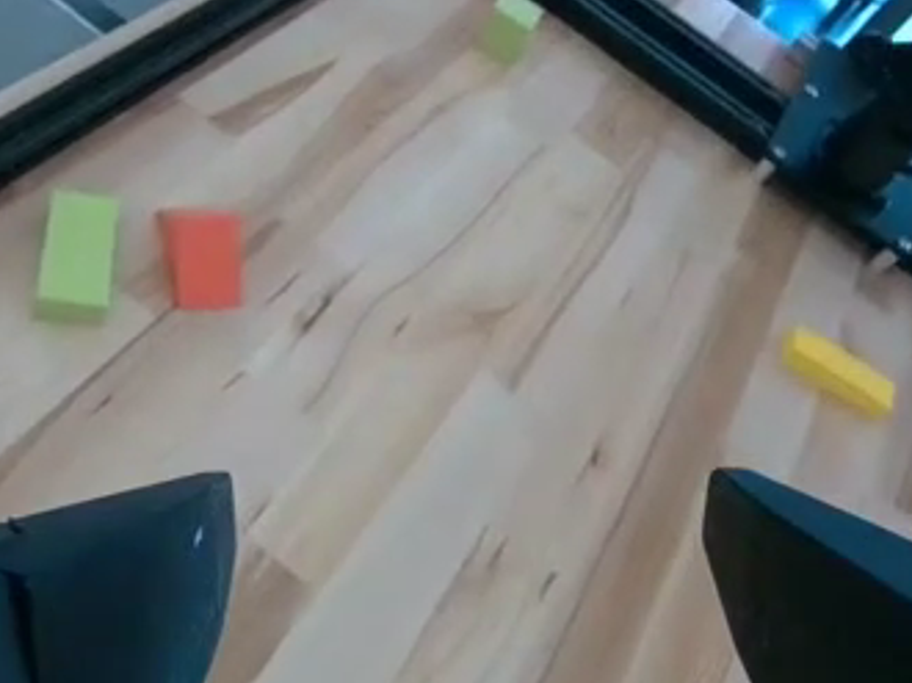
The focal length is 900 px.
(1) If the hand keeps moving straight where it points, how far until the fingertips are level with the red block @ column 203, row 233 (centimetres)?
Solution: 32.0cm
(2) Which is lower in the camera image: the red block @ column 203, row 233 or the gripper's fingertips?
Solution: The gripper's fingertips
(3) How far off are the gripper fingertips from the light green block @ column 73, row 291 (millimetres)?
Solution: 312mm
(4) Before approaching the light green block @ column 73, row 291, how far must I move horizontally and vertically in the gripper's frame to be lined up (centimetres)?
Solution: Left by 14.8cm; down by 4.8cm
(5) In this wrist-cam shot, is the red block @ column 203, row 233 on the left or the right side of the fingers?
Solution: Left
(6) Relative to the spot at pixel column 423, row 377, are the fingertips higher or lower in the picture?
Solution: Lower
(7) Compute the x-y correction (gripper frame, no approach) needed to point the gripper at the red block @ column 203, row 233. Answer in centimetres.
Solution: Left by 10.1cm; down by 3.3cm
